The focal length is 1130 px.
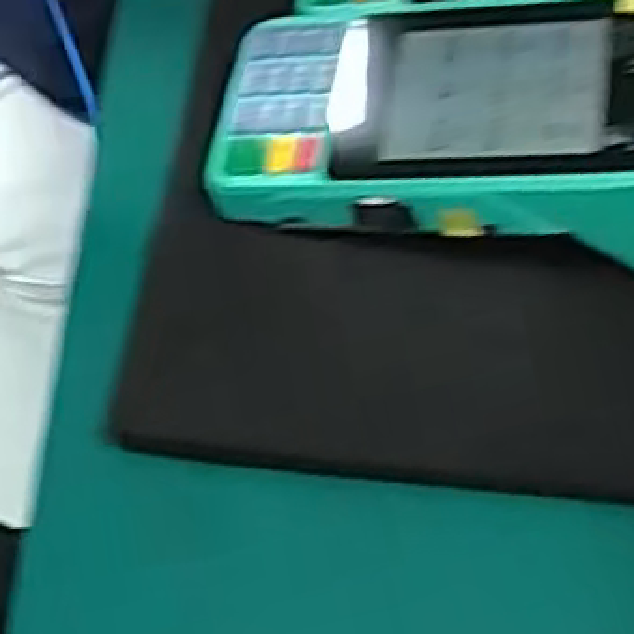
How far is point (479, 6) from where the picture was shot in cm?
36.3

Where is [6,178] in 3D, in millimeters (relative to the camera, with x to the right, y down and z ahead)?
(-377, -170, 1400)

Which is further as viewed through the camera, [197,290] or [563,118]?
[197,290]

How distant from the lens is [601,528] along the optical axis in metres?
0.332

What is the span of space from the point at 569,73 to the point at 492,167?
4.1 centimetres

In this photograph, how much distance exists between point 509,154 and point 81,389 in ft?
0.486

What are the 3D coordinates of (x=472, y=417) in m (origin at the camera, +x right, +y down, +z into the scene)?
(0.047, 0.031, 0.344)

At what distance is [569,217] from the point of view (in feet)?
1.077

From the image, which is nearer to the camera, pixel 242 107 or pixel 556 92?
pixel 556 92

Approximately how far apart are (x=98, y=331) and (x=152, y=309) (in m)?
0.018

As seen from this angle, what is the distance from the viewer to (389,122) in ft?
1.149

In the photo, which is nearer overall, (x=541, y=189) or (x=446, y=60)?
(x=541, y=189)

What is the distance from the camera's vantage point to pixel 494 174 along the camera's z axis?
0.325 m

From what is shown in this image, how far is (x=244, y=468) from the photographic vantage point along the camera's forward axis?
1.126 feet

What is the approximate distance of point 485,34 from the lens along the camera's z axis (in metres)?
0.357

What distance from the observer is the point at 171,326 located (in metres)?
0.359

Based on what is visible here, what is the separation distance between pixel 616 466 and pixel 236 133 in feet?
0.524

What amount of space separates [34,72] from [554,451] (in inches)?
22.01

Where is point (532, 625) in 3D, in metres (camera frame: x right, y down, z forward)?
(0.060, 0.086, 0.318)

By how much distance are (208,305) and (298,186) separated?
0.048 meters

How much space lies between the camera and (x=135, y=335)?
0.358 meters
